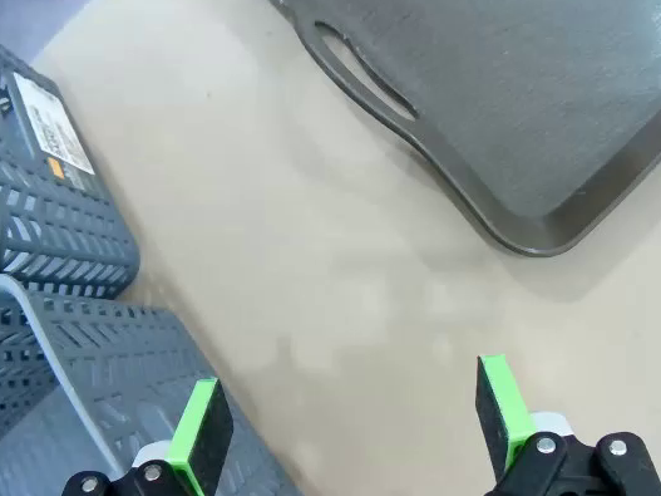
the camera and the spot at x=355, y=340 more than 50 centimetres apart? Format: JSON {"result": false}
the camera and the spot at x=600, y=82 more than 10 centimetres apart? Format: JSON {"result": true}
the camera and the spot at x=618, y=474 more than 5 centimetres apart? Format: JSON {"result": true}
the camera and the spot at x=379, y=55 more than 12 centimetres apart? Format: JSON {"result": true}
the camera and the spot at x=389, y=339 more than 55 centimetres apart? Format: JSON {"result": false}
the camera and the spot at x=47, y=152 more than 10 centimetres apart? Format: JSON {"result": true}
